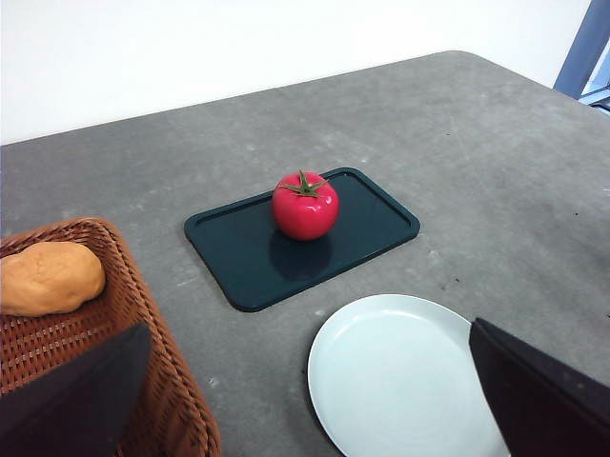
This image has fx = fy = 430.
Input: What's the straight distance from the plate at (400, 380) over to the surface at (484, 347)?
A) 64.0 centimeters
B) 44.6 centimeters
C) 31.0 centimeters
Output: C) 31.0 centimeters
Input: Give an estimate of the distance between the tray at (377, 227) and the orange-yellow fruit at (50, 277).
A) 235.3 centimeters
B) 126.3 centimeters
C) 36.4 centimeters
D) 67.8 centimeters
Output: C) 36.4 centimeters
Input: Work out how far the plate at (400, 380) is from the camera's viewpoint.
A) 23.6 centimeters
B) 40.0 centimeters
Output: B) 40.0 centimeters
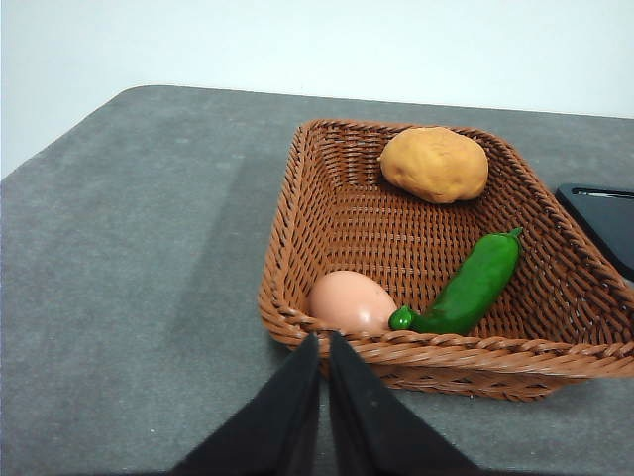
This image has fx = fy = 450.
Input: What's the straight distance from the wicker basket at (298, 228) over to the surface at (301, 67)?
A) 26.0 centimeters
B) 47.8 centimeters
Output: B) 47.8 centimeters
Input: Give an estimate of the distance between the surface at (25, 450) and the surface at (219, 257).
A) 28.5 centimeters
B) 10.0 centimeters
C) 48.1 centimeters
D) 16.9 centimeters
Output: D) 16.9 centimeters
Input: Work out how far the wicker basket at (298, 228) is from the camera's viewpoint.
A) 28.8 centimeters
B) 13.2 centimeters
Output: A) 28.8 centimeters
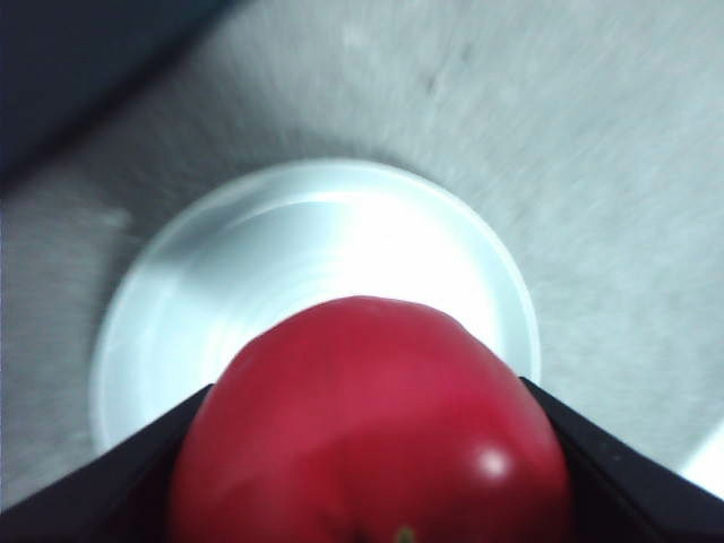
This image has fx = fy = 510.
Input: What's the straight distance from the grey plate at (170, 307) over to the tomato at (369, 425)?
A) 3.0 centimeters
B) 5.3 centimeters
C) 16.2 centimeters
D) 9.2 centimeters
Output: C) 16.2 centimeters
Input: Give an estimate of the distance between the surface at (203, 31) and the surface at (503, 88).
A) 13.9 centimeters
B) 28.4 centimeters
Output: A) 13.9 centimeters
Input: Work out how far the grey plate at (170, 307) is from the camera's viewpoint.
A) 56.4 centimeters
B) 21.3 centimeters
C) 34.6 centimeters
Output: B) 21.3 centimeters
